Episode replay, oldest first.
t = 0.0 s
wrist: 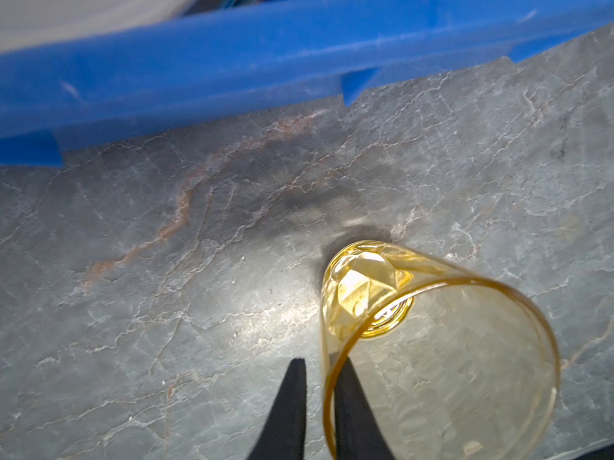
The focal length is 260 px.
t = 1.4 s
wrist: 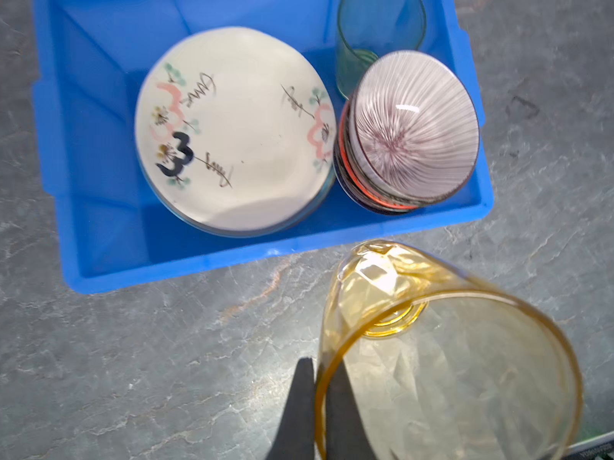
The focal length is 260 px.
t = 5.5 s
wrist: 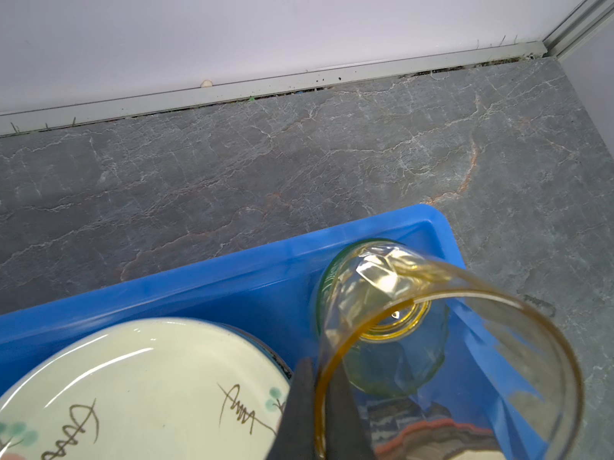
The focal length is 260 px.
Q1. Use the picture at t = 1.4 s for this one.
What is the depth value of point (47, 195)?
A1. 30.5 cm

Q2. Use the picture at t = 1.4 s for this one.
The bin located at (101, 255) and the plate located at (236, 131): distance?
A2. 16.5 cm

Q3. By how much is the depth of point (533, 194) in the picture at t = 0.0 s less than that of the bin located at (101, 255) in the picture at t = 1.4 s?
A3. 5.9 cm

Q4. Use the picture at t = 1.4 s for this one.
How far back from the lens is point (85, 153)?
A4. 23.3 cm

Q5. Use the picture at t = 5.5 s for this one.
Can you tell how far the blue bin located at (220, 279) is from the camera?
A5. 14.2 cm

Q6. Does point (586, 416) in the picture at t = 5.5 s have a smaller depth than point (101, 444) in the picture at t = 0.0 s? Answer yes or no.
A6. no

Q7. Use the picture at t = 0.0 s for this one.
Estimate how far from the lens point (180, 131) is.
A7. 14.9 cm

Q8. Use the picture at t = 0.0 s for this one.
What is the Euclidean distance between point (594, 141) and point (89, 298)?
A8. 34.1 cm

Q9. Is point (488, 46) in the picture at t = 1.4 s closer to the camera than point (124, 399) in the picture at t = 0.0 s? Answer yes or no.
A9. no

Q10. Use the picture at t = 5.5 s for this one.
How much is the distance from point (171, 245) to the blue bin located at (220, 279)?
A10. 12.0 cm

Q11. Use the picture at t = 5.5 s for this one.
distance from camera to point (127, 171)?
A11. 24.5 cm

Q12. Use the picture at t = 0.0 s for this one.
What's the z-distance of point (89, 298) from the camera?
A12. 16.4 cm

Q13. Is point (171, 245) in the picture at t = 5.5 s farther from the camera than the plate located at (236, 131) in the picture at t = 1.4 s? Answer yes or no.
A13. no

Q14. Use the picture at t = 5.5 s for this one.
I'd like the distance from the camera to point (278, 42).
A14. 27.9 cm

